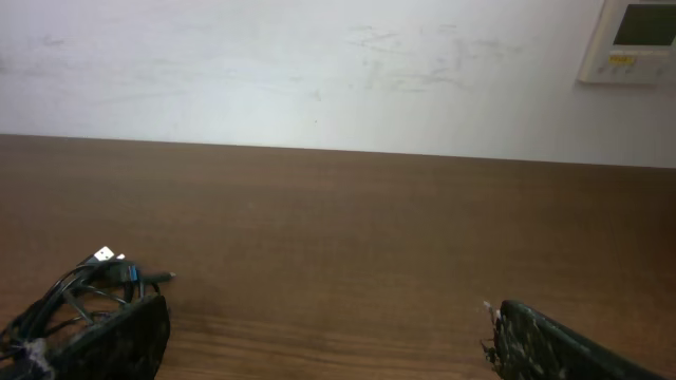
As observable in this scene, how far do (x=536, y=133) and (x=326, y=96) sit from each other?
36.6 cm

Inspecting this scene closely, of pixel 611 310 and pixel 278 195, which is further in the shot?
pixel 278 195

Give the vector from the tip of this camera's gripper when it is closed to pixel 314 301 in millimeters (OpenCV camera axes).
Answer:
(-19, 70, 226)

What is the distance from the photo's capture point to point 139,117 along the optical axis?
0.639m

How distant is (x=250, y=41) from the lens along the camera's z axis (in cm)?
55.6

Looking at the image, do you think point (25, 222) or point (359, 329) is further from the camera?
point (25, 222)

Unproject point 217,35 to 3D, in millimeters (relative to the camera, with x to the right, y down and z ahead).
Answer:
(-192, -251, 556)

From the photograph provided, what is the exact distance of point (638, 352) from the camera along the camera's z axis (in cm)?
27.9

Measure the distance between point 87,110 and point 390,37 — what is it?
571mm

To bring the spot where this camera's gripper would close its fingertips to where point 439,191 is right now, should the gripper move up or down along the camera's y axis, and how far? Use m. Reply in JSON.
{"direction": "up", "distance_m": 0.031}

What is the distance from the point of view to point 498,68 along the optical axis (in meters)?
0.542

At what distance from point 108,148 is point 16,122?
0.720 feet

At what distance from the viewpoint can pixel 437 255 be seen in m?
0.380

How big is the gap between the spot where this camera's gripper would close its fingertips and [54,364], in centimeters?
6.0

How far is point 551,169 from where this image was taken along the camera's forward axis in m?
0.583

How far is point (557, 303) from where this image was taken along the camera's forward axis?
32.2 cm

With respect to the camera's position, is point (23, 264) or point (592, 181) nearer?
point (23, 264)

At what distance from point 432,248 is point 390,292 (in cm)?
8.9

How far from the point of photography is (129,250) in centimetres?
37.8

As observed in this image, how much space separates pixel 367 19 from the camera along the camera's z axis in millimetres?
526

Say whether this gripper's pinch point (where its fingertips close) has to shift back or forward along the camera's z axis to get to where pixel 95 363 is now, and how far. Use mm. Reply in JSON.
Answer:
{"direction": "back", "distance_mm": 28}

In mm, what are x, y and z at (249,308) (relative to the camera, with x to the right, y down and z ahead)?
(-78, 109, 312)

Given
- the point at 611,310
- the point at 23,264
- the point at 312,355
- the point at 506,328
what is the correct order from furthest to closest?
the point at 23,264
the point at 611,310
the point at 312,355
the point at 506,328

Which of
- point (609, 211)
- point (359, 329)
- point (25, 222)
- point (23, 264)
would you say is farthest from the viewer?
point (609, 211)

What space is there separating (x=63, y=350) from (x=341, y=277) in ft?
0.981

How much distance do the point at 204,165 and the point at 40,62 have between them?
1.179 ft

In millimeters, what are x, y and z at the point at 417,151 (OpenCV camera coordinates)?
(150, -68, 623)
